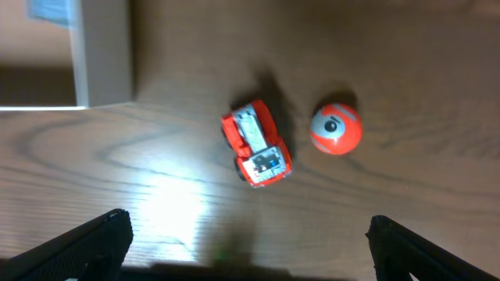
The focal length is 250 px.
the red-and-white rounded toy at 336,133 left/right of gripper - Right.
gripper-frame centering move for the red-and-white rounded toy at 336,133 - Right by 0.093 metres, down by 0.034 metres.
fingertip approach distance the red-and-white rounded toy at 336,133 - 0.176 metres.
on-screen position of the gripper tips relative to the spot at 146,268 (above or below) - Above.
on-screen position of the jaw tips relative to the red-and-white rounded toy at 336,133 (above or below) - Below.
